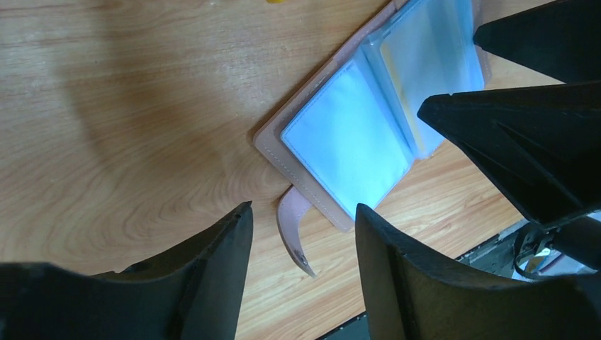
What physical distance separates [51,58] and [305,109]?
0.100 m

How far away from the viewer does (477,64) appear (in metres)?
0.200

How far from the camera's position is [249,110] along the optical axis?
14.5 cm

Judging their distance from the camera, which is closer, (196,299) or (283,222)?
(196,299)

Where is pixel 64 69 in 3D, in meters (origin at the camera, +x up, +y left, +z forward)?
(0.036, 0.084, 0.105)

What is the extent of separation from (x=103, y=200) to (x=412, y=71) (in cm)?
16.7

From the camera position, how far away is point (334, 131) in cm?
16.7

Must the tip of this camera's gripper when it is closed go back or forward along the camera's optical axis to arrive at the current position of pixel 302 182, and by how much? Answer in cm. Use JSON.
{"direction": "forward", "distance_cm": 2.6}

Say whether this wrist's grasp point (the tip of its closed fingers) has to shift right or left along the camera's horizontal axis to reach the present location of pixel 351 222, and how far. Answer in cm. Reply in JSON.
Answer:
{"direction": "right", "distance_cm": 3.2}

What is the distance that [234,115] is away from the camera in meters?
0.142

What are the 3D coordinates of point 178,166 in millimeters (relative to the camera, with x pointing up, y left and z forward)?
(3, 58, 139)

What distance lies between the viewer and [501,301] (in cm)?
4.3

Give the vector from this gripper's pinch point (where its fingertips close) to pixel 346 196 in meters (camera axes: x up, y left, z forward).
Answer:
(0.003, -0.026, 0.040)

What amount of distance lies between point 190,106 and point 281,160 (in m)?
0.054

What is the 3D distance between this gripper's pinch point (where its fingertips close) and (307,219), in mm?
48

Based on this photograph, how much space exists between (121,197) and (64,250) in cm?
3.2

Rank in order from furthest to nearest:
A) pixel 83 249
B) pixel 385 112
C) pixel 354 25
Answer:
1. pixel 385 112
2. pixel 354 25
3. pixel 83 249

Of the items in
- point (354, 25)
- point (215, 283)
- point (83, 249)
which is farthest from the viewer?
point (354, 25)

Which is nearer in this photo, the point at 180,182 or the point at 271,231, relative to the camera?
the point at 180,182

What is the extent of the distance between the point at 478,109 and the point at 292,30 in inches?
3.56

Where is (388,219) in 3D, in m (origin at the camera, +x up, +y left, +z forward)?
(-0.037, -0.064, 0.239)

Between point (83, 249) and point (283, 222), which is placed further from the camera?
point (283, 222)

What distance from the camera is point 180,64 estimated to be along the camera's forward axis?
12.2 centimetres

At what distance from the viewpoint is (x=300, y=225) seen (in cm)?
19.4

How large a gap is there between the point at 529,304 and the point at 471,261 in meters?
0.370

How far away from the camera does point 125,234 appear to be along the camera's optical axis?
0.140 metres

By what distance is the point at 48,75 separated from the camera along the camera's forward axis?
0.339 ft
